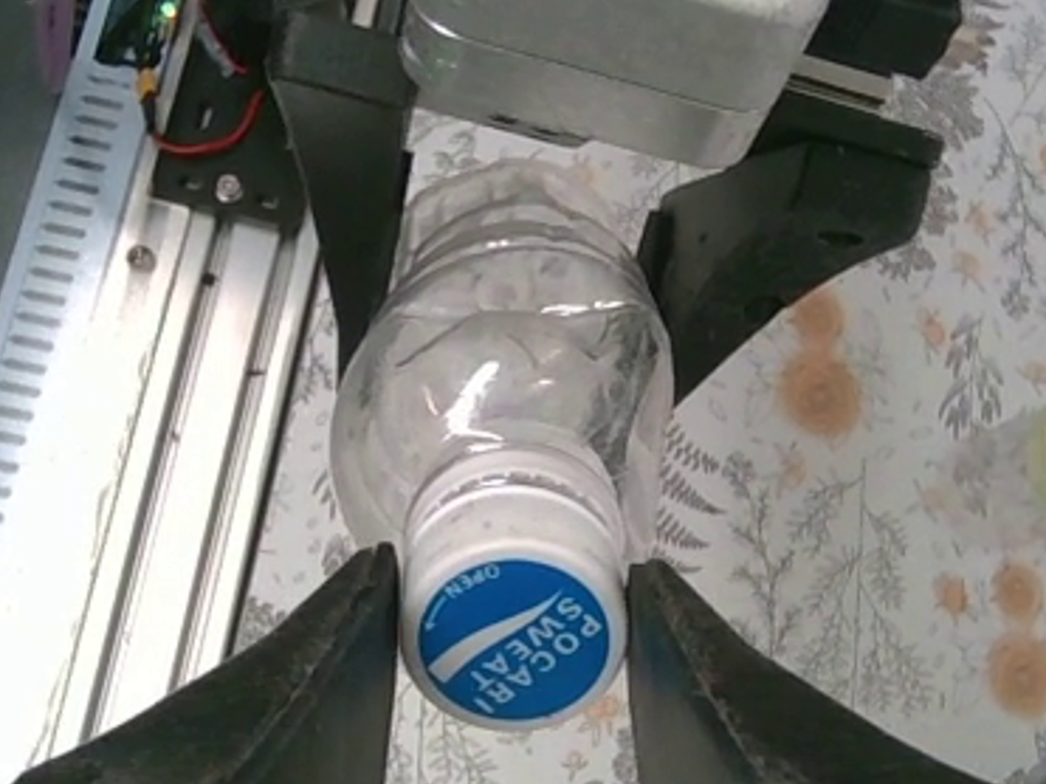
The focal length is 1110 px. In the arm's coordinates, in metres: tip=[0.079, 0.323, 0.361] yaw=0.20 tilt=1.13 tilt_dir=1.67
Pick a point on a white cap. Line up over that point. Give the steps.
White cap: at (511, 542)
Spot straight below the gripper: (508, 580)
Gap right in the picture ≈ -0.004 m
Gap up in the picture ≈ 0.003 m
Picture right, in the arm's axes = (cos(yaw), sin(yaw)) = (cos(0.20), sin(0.20)) = (0.980, 0.199)
Picture up, in the arm's axes = (-sin(yaw), cos(yaw)) = (-0.199, 0.980)
Move = gap right × picture right + gap up × picture up = -0.004 × (0.980, 0.199) + 0.003 × (-0.199, 0.980) = (-0.005, 0.002) m
Goal = tip + move = (0.079, 0.323) + (-0.005, 0.002) = (0.074, 0.325) m
Length of the move = √((-0.005)² + 0.002²) = 0.005 m
Lined up already (within 0.02 m)? 0.005 < 0.02, so yes
